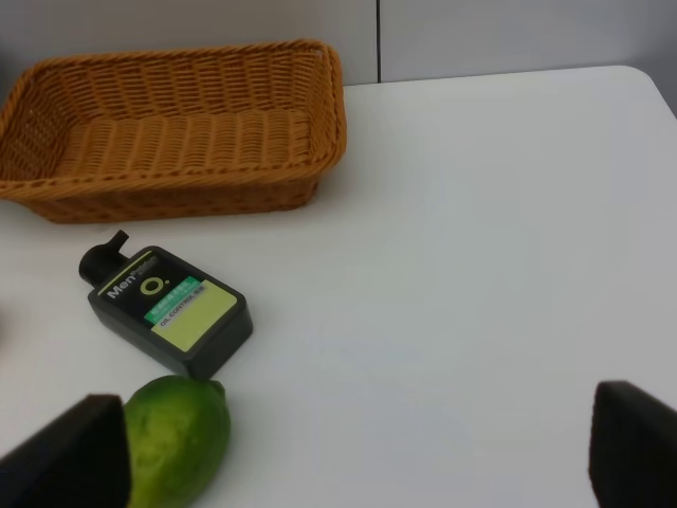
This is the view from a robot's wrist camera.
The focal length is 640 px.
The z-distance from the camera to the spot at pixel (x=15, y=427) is 41.5 centimeters.
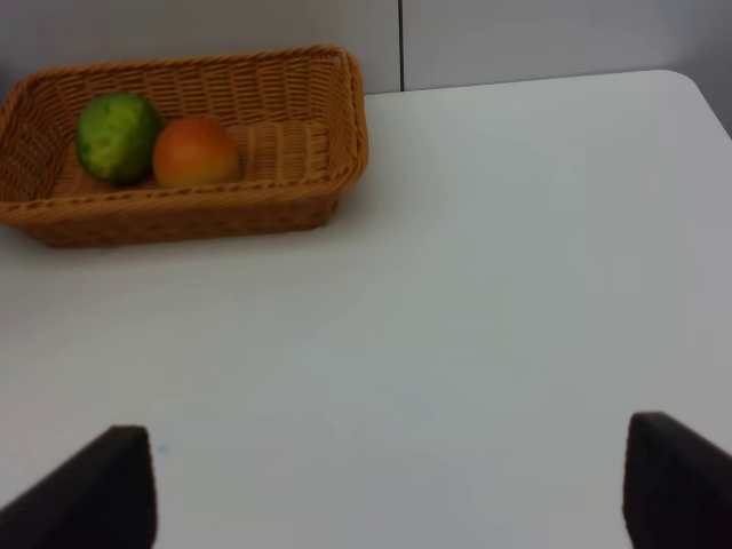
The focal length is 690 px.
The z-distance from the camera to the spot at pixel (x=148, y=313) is 48.2 centimeters.
